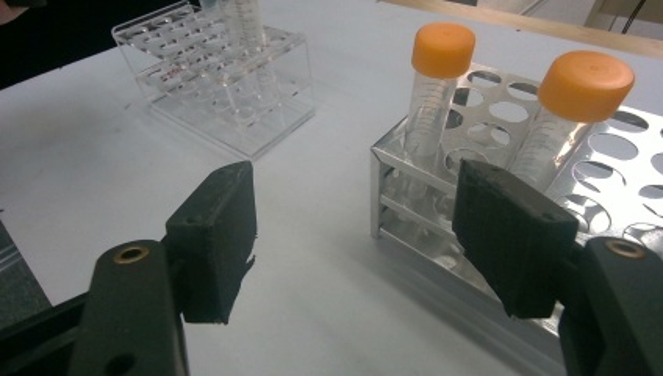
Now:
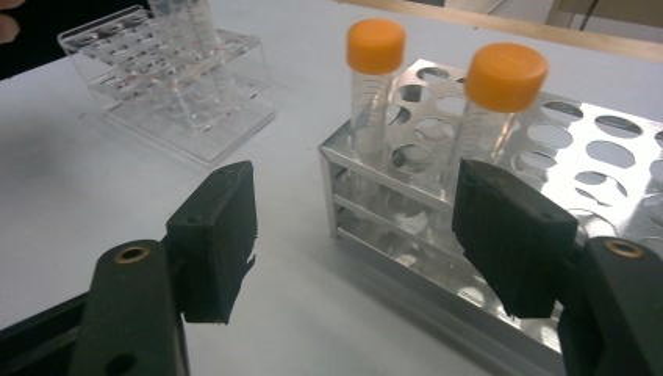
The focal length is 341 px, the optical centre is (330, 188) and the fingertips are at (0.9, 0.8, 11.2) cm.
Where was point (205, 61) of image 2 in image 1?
[253, 58]
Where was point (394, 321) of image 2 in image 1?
[433, 324]
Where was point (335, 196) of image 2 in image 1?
[381, 196]
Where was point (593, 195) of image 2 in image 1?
[654, 209]
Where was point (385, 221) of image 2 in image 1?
[428, 222]
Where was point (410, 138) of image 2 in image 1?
[463, 142]
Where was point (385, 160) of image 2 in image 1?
[438, 163]
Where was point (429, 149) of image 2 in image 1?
[483, 154]
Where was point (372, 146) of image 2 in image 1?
[427, 149]
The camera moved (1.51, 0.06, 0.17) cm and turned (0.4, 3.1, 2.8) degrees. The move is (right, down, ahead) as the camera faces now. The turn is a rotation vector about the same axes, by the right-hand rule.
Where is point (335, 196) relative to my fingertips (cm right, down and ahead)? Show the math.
In image 1: (381, 196)
Lens distortion: small
Corrected for the turn = (381, 196) rotated by (-0.4, -3.1, -2.8) degrees = (363, 196)
Shift in x = 363 - 335 = 28 px
Pixels from centre = 363 - 330 = 33 px
Depth = (focal length * move right - pixels from centre * move ahead) / shift = (341 * 1.51 - 33 * 0.17) / 28 = (514.91 - 5.61) / 28 = 509.3 / 28 = 18.2 cm
Right of the camera = (x - centre x) * depth / focal length = (335 - 330) * 18.2 / 341 = 0.3 cm
Down from the camera = (y - centre y) * depth / focal length = (196 - 188) * 18.2 / 341 = 0.4 cm
From the fingertips = (right, down, depth) - fingertips = (0.3, 0.4, 18.2) - (0.9, 0.8, 11.2) = (-0.6, -0.4, 7.0) cm
If I closed now, would that point be between the fingertips? no
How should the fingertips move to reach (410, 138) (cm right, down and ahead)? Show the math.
In image 1: (463, 142)
Lens distortion: small
Corrected for the turn = (463, 142) rotated by (-0.4, -3.1, -2.8) degrees = (440, 139)
Shift in x = 440 - 410 = 30 px
Pixels from centre = 440 - 330 = 110 px
Depth = (focal length * move right - pixels from centre * move ahead) / shift = (341 * 1.51 - 110 * 0.17) / 30 = (514.91 - 18.7) / 30 = 496.21 / 30 = 16.5 cm
Right of the camera = (x - centre x) * depth / focal length = (410 - 330) * 16.5 / 341 = 3.9 cm
Down from the camera = (y - centre y) * depth / focal length = (138 - 188) * 16.5 / 341 = -2.4 cm
From the fingertips = (right, down, depth) - fingertips = (3.9, -2.4, 16.5) - (0.9, 0.8, 11.2) = (3.0, -3.2, 5.3) cm
If I closed now, would that point be between the fingertips? no
